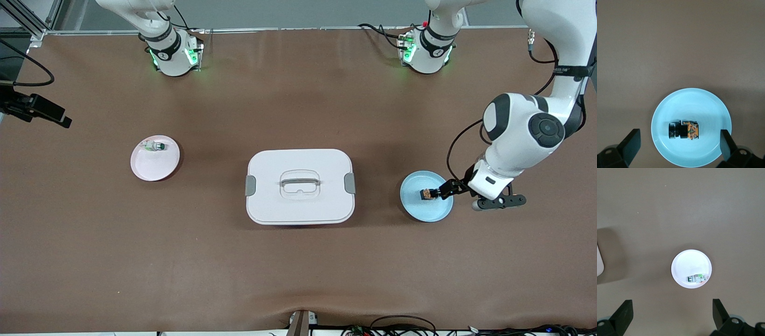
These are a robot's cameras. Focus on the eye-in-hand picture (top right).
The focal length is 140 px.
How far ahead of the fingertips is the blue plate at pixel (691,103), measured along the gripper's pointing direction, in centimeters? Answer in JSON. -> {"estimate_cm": 16.0}
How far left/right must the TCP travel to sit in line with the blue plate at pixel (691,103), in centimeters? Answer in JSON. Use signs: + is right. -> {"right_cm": 1.6}
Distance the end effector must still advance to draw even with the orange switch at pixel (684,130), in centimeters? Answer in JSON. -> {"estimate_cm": 13.1}
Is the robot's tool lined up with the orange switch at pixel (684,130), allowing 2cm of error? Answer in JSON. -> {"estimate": false}
